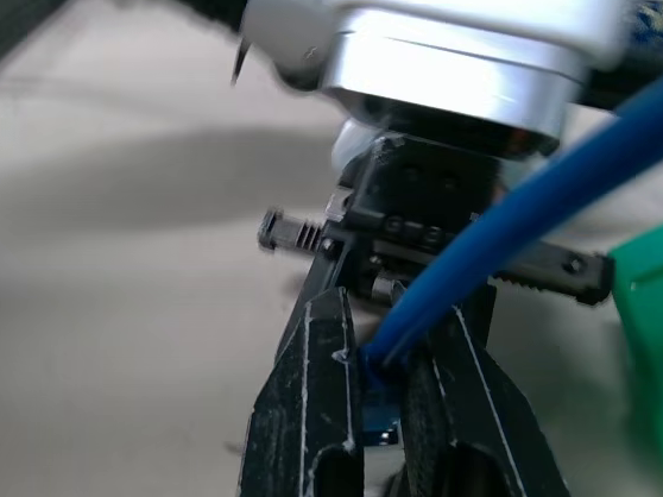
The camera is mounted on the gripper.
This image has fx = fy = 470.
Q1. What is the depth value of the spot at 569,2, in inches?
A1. 3 in

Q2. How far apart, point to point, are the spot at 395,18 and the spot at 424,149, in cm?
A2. 3 cm

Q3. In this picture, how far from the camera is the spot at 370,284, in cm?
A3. 13 cm

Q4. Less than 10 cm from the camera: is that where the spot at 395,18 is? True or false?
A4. true

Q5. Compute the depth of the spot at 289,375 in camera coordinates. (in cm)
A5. 7 cm

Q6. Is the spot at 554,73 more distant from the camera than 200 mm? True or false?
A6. false

